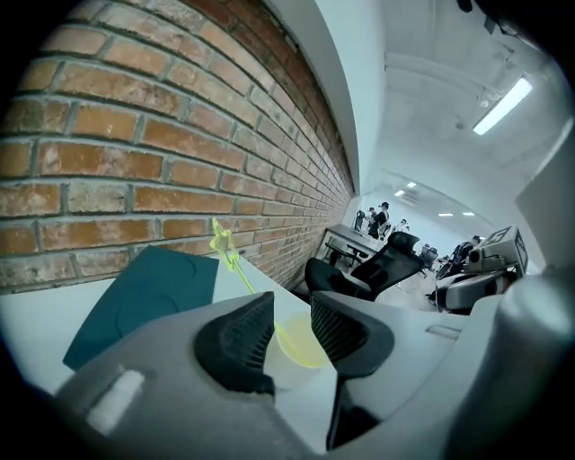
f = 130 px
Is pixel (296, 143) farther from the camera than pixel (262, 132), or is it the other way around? pixel (296, 143)
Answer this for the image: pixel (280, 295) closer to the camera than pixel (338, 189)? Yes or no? yes
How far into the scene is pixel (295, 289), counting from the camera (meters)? around 1.444 m
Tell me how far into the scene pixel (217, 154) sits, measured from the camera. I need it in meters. around 0.260 m
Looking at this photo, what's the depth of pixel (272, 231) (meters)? around 0.593 m
